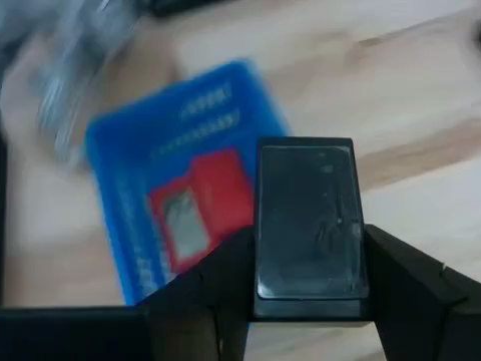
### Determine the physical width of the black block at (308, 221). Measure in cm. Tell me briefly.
I'd estimate 3.3cm.

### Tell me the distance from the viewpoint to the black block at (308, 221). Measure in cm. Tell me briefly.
10.0cm or so.

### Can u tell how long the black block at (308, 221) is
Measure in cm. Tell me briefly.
Around 6.0cm long.

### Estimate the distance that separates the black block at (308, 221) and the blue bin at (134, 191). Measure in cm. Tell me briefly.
Looks like 16.9cm.

